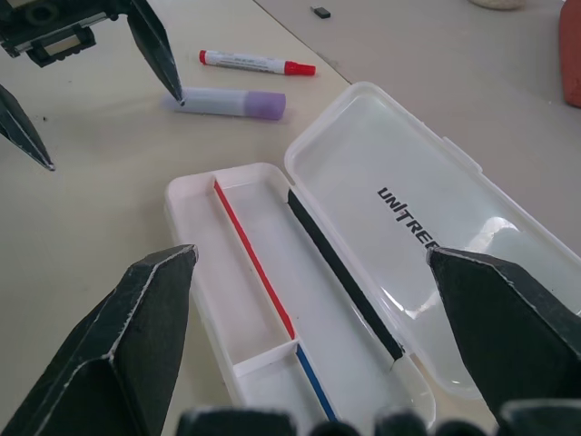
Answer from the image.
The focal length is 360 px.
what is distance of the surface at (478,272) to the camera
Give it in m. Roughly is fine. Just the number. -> 0.08
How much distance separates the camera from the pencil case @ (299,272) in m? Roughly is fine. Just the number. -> 0.22
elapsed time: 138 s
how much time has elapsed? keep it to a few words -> 138 seconds
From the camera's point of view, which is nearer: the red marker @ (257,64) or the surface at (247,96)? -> surface at (247,96)
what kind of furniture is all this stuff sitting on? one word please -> table
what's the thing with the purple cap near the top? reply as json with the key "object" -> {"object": "marker or glue pen"}
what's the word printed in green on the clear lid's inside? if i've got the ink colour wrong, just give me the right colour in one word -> black
